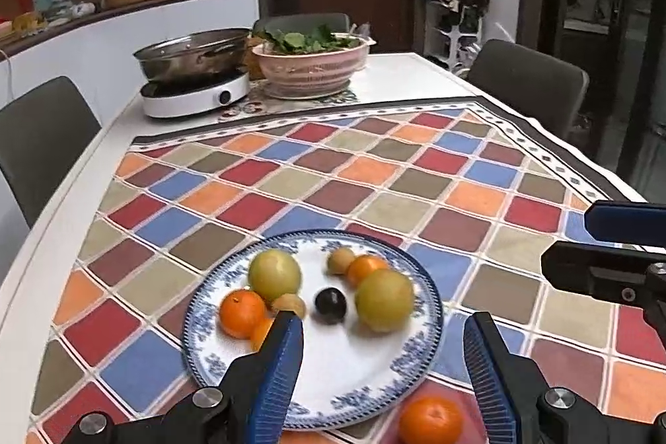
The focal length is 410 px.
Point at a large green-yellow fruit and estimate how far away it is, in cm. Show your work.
Position in the image: (386, 293)
Edge pixels: (370, 328), (398, 272)
Size in the image = √((398 − 370)² + (328 − 272)²) = 63 px
True size ≈ 4.8 cm
Depth = focal length × true size ÷ size in the image = 410 × 4.8 ÷ 63 = 31.2 cm
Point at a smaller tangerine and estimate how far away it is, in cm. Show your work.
Position in the image: (360, 263)
Edge pixels: (346, 278), (380, 257)
Size in the image = √((380 − 346)² + (278 − 257)²) = 40 px
True size ≈ 3.5 cm
Depth = focal length × true size ÷ size in the image = 410 × 3.5 ÷ 40 = 35.9 cm
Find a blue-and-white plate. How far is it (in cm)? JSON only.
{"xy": [353, 373], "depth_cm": 28.6}
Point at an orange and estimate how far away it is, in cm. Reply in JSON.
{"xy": [429, 423], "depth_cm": 22.5}
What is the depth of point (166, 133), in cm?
68.2
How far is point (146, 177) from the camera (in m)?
0.543
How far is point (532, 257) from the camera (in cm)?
40.5
